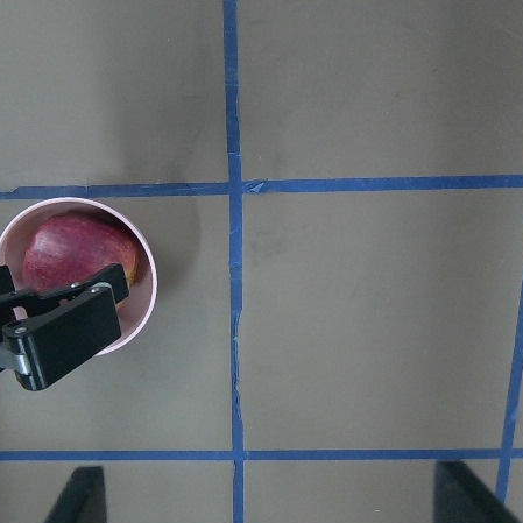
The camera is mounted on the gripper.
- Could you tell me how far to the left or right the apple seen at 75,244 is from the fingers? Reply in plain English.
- Laterally, the apple seen at 75,244 lies away from the gripper tips by 12 cm to the left.
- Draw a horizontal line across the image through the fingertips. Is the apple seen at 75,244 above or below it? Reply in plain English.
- The apple seen at 75,244 appears above the fingertips in the image.
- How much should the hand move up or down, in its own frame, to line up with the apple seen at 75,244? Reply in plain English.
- In the gripper's frame, the apple seen at 75,244 sits relative to its pointing line, up or down, at 6 cm up.
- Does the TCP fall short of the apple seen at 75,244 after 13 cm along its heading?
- yes
